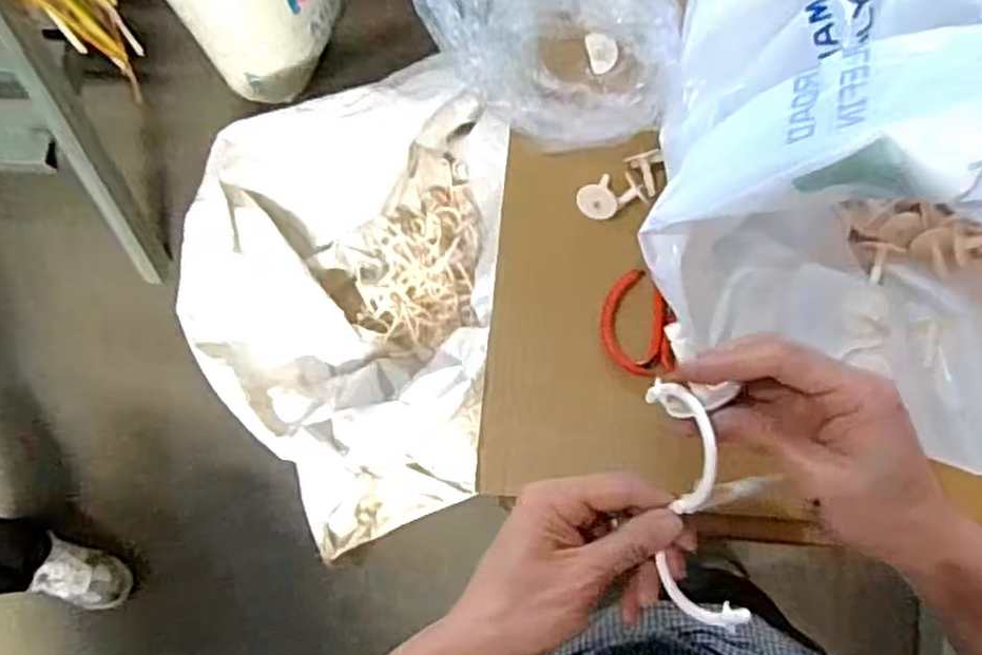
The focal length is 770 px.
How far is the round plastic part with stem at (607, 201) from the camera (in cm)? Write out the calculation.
Edge pixels: (584, 216), (642, 185)
Actual size ≈ 5.6 cm
Apparent size = sqrt((642 - 584)^2 + (216 - 185)^2) = 66 px
Distance = focal length * actual size / apparent size = 770 * 5.6 / 66 = 65.3 cm
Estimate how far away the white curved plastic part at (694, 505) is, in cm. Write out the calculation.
Edge pixels: (662, 381), (710, 626)
Actual size ≈ 11.1 cm
Apparent size = sqrt((710 - 662)^2 + (626 - 381)^2) = 250 px
Distance = focal length * actual size / apparent size = 770 * 11.1 / 250 = 34.2 cm
